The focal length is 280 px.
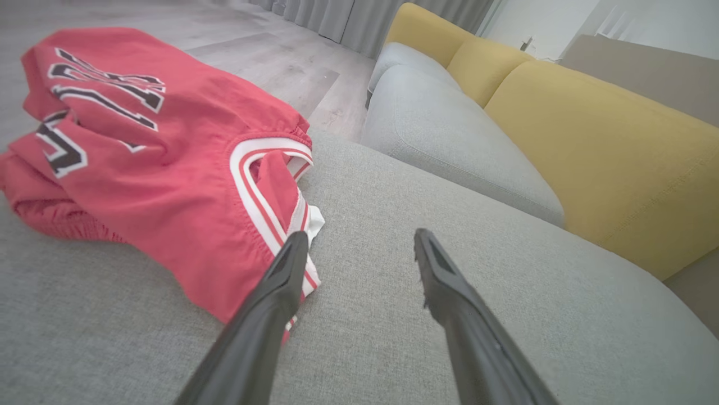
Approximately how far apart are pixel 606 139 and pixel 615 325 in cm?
70.4

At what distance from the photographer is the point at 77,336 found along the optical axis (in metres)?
0.140

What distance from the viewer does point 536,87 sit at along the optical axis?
3.917 feet

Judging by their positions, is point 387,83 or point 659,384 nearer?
point 659,384

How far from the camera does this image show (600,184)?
74.2 cm

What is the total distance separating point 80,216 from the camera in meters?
0.156

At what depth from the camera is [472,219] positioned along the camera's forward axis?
37.9cm

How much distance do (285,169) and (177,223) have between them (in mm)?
94

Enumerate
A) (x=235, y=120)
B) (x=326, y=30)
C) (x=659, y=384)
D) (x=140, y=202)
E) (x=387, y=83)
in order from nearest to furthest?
(x=140, y=202) → (x=235, y=120) → (x=659, y=384) → (x=387, y=83) → (x=326, y=30)

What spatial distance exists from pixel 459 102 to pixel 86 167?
124.8cm

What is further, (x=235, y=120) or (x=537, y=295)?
(x=537, y=295)

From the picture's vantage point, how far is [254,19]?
2.545 m

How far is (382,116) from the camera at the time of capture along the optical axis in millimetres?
860

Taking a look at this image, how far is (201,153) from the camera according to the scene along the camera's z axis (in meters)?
0.190

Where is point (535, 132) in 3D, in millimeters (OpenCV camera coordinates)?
(697, -328, 1076)

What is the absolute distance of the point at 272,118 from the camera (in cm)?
25.6

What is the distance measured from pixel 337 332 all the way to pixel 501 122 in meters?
1.455

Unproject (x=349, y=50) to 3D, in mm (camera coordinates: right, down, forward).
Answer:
(-116, -1918, 3183)

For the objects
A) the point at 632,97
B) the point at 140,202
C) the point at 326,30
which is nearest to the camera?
the point at 140,202

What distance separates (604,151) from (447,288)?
38.95 inches

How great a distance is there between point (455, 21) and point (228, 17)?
2443mm

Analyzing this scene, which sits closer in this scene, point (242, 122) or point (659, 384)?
point (242, 122)

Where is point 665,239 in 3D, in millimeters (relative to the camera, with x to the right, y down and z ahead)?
(773, 63, 654)
